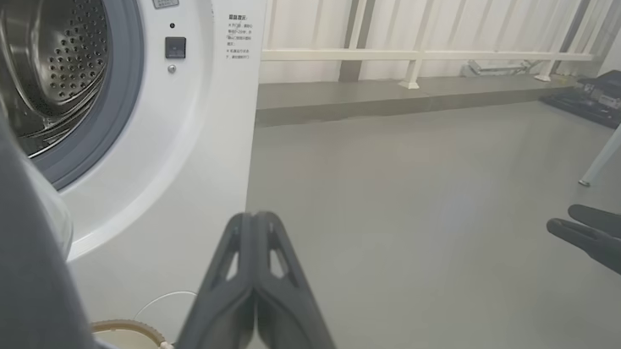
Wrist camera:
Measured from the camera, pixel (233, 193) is 52.4 centimeters away.
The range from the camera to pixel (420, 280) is 87.3 centimeters.
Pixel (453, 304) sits 82.8 centimeters from the camera.
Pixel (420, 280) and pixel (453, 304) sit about 7.4 centimeters from each other.
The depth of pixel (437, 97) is 172.7 centimeters.
